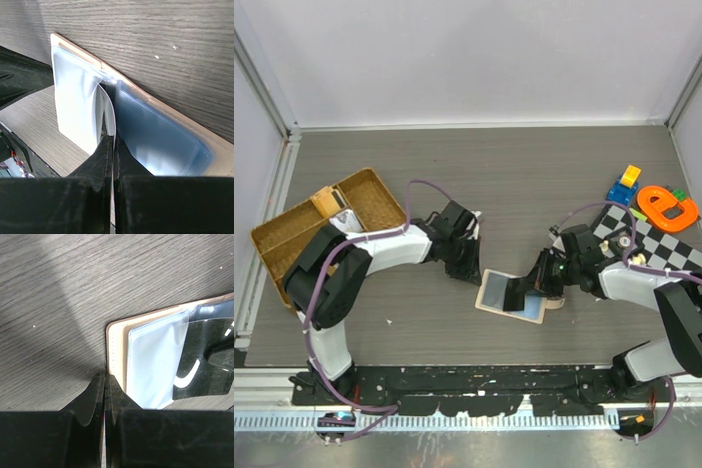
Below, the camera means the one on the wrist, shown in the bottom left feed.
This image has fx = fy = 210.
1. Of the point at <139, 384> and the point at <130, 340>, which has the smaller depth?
The point at <130, 340>
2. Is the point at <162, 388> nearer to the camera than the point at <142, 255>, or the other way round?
The point at <142, 255>
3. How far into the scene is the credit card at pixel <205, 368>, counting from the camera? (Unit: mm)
194 millimeters
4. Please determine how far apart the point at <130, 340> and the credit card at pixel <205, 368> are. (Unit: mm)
89 millimeters
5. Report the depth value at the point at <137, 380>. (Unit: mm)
167 millimeters
